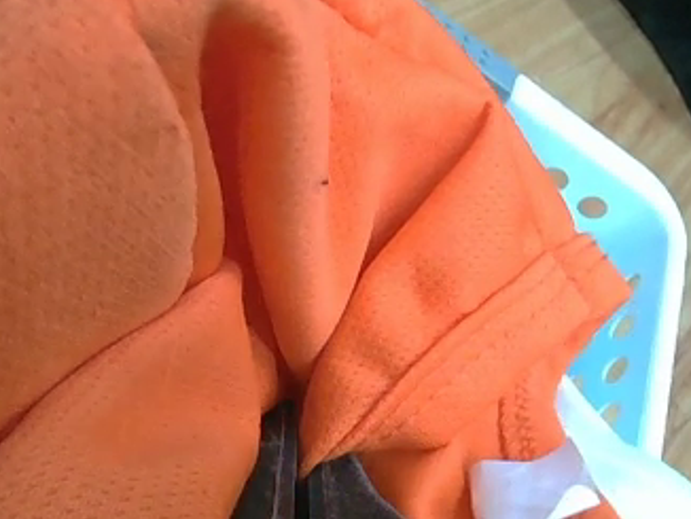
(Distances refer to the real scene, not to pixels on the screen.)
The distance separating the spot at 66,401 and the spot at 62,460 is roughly 6mm.
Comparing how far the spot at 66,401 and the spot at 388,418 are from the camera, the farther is the spot at 388,418.
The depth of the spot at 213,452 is 85mm.
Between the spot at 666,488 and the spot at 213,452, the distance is 81mm.
